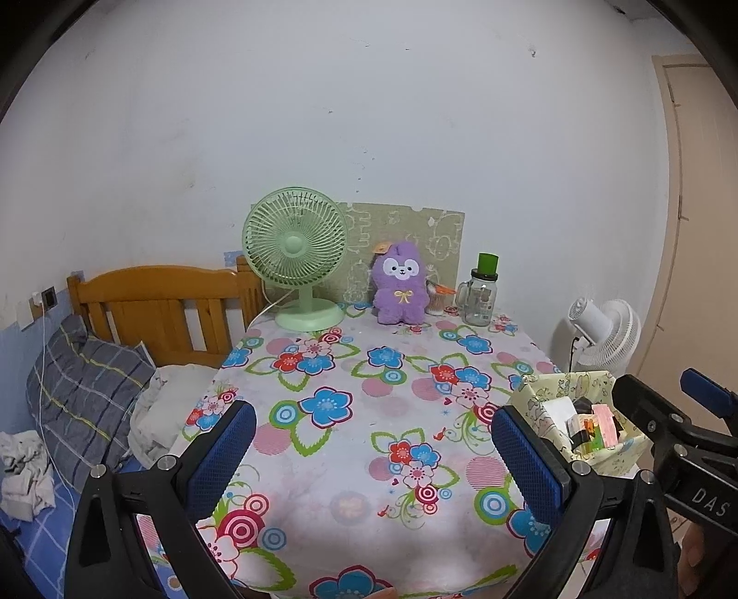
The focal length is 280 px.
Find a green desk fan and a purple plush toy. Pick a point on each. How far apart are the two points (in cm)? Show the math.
Green desk fan: pixel (295, 227), depth: about 51.2 cm
Purple plush toy: pixel (398, 273), depth: about 69.6 cm
Gap in the image plane: about 22.0 cm
Depth gap = 69.6 - 51.2 = 18.4 cm
Straight-line distance = sqrt(gap in the image plane^2 + depth gap^2) = sqrt(22.0^2 + 18.4^2) = 28.7 cm
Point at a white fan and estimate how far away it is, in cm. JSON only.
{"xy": [608, 327], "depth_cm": 69.2}
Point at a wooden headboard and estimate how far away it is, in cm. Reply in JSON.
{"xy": [144, 298], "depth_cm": 72.8}
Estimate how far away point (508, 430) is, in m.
0.091
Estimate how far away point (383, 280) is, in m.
0.703
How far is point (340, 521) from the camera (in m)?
0.251
